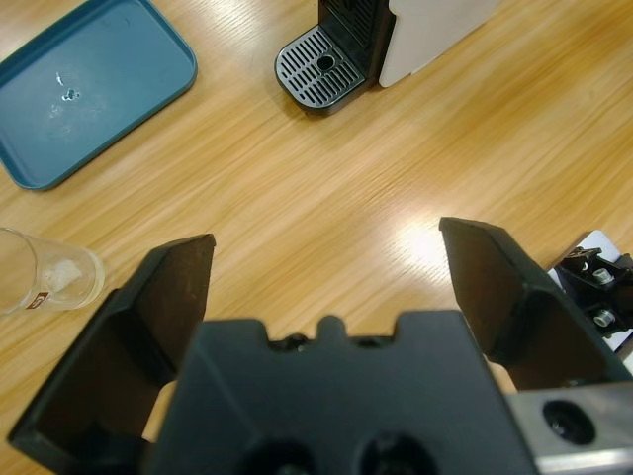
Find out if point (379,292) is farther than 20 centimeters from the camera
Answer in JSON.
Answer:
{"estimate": true}
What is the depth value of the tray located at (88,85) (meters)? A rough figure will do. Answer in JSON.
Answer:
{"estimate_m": 0.33}
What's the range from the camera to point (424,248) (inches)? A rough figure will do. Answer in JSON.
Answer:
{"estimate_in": 13}
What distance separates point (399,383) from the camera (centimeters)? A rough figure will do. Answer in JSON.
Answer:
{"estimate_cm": 5}
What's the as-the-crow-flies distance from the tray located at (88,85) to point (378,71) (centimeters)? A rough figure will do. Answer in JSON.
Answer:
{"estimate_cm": 33}
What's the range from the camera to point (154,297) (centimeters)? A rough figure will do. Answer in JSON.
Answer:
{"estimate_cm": 8}
